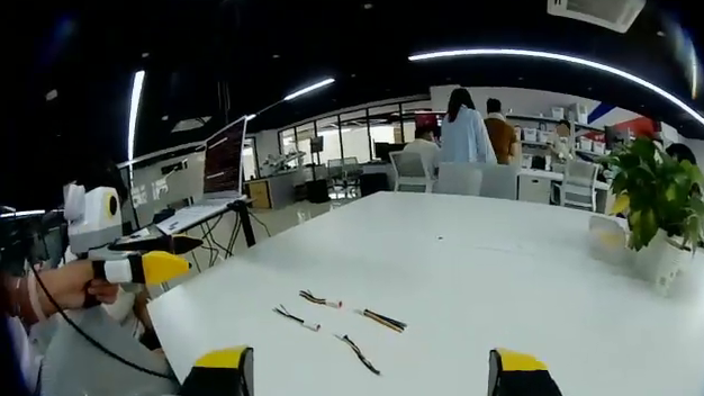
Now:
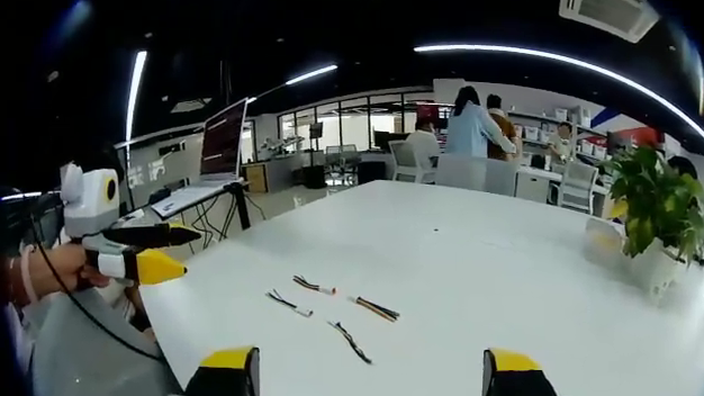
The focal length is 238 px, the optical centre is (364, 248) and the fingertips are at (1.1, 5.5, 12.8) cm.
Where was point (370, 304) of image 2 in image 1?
[377, 315]
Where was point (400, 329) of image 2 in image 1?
[408, 338]
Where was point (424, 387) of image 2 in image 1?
[431, 394]
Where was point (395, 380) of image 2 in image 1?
[402, 390]
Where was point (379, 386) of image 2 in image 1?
out of view
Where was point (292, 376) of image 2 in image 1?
[300, 388]
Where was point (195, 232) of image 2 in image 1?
[198, 240]
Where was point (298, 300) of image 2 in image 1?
[305, 315]
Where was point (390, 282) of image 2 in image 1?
[396, 293]
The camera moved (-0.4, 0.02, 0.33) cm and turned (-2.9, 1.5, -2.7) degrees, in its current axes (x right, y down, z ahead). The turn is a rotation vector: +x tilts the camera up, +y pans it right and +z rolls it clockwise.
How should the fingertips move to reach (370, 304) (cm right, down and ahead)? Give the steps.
Same point in image 1: (377, 315)
Lens distortion: small
Without the rotation = (377, 315) rotated by (2.9, -1.5, 2.7) degrees = (368, 303)
Parallax in x = 368 - 370 = -2 px, too small to triangulate
Estimated depth: about 33.8 cm
Right of the camera: about 0.9 cm
Down from the camera: about 8.1 cm
Offset = (right, down, depth) - fingertips = (0.9, 8.1, 33.8) - (1.1, 5.5, 12.8) = (-0.2, 2.6, 21.0) cm
Between the fingers? no
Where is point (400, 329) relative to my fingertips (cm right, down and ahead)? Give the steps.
Same point in image 1: (408, 338)
Lens distortion: small
Without the rotation = (408, 338) rotated by (2.9, -1.5, 2.7) degrees = (397, 326)
Parallax in x = 397 - 400 = -3 px, too small to triangulate
Estimated depth: about 29.3 cm
Right of the camera: about 4.7 cm
Down from the camera: about 10.4 cm
Offset = (right, down, depth) - fingertips = (4.7, 10.4, 29.3) - (1.1, 5.5, 12.8) = (3.6, 4.9, 16.5) cm
Between the fingers? no
